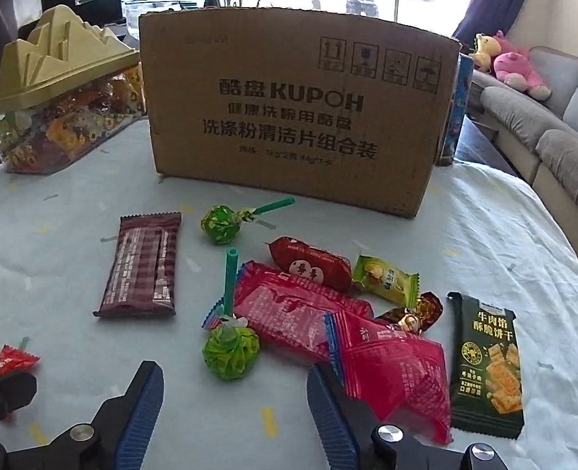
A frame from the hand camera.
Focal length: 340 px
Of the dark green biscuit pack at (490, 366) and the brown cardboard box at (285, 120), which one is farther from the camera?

The brown cardboard box

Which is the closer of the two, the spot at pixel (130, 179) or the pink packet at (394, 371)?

The pink packet at (394, 371)

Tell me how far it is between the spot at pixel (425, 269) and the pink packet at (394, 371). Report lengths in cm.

Around 11.9 cm

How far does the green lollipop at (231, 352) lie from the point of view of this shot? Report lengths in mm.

Around 136 mm

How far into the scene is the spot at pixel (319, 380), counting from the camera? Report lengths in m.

Around 0.104 m

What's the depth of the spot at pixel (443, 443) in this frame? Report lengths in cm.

Around 12.4 cm

